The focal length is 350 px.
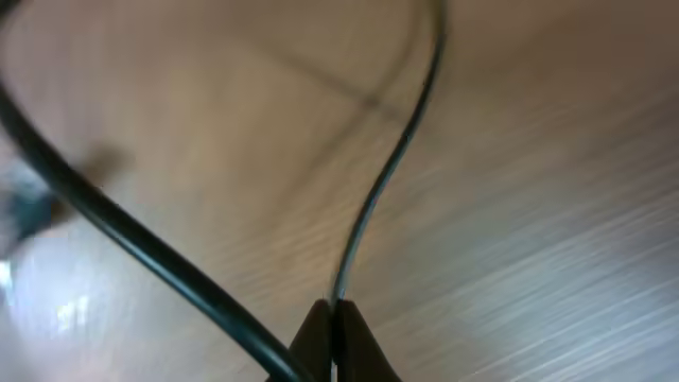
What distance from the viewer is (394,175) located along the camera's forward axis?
0.505ft

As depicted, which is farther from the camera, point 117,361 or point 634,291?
point 634,291

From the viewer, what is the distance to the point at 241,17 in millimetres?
151

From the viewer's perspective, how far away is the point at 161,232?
0.144 meters

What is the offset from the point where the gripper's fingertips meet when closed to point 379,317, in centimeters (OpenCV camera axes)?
(1.9, 2.1, 5.5)

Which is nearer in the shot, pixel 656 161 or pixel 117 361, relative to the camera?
pixel 117 361

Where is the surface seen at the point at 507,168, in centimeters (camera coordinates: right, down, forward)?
(7.9, -1.0, 15.9)

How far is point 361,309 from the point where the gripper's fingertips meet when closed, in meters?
0.059

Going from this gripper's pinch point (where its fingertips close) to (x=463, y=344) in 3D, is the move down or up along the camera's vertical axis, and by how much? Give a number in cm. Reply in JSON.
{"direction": "down", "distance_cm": 3.4}

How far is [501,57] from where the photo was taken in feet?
0.528

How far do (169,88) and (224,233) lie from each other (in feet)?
0.219

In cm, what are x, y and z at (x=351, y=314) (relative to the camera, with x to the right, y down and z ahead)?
(0.4, 2.9, 8.1)

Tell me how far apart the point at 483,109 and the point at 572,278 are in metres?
0.089

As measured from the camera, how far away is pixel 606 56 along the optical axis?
16.6cm

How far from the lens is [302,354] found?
0.063m

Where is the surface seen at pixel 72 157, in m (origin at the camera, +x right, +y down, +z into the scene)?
(-0.110, -0.014, 0.142)

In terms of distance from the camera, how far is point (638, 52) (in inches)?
6.60

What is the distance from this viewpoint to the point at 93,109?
0.471 feet

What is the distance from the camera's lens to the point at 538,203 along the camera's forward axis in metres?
0.159

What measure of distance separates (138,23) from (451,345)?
19.6 cm

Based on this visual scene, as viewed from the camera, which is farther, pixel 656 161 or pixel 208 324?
pixel 656 161

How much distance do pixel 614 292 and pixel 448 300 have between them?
3.22 inches

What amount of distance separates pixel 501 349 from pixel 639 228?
89 millimetres

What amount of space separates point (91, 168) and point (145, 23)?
0.216 feet

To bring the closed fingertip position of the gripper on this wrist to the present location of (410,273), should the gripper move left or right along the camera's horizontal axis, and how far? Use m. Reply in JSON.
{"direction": "right", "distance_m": 0.033}
